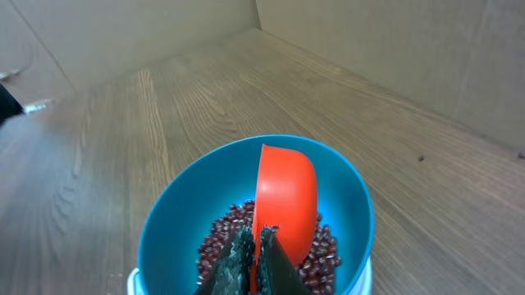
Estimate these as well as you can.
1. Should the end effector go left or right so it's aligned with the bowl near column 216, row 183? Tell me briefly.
The answer is left.
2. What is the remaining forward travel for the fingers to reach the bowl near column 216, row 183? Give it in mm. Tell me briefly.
The bowl near column 216, row 183: 152 millimetres.
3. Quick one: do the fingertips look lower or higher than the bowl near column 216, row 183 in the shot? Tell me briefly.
In the shot, the fingertips appear lower than the bowl near column 216, row 183.
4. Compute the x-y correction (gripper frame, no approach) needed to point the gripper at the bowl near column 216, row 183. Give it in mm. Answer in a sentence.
It's 45 millimetres left and 72 millimetres down in the gripper's frame.
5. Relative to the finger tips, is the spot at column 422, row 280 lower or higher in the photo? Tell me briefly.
In the photo, the spot at column 422, row 280 appears lower than the finger tips.
